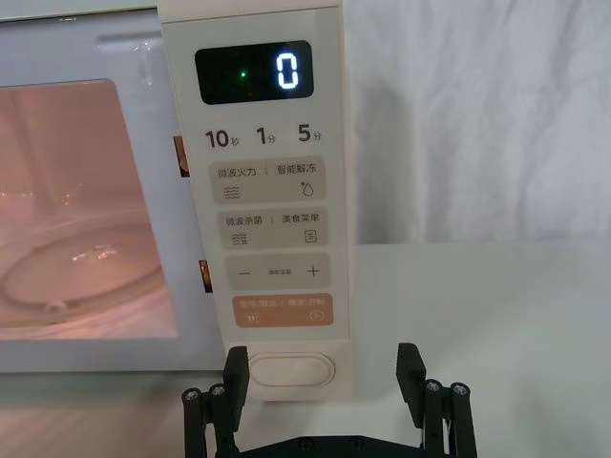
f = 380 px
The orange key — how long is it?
5.8 centimeters
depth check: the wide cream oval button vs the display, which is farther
the wide cream oval button
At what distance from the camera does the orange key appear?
22.1 centimeters
